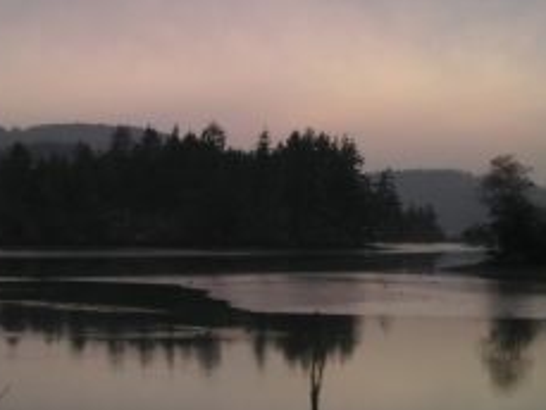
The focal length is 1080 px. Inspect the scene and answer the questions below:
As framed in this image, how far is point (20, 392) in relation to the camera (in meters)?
24.3

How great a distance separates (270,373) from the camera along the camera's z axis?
2750 centimetres

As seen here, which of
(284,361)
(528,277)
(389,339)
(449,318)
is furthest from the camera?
(528,277)

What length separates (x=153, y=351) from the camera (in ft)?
101

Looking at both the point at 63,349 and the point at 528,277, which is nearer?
the point at 63,349

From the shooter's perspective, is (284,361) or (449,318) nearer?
(284,361)

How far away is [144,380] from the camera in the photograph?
1027 inches

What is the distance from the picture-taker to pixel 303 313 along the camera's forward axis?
1727 inches

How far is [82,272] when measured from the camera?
2904 inches

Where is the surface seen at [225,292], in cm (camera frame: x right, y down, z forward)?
(-252, 452, 5658)

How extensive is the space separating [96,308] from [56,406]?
69.5 ft

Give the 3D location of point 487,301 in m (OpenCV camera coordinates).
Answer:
(10.38, 4.65, 53.96)

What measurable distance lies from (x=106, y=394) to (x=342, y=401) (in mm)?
5257

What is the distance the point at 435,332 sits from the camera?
38.7 meters

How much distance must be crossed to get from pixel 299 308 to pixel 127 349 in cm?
1599

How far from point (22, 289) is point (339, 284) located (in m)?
20.4

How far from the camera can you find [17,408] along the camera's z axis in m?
22.6

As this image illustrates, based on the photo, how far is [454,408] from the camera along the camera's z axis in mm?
23908

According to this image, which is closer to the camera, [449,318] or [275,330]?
[275,330]

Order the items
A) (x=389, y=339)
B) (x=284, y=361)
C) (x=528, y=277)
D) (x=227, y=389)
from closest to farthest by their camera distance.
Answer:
(x=227, y=389)
(x=284, y=361)
(x=389, y=339)
(x=528, y=277)

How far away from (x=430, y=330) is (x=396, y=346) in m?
5.76

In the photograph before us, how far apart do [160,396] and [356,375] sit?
6.11 m

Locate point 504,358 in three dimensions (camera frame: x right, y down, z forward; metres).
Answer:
(6.52, 4.34, 31.63)
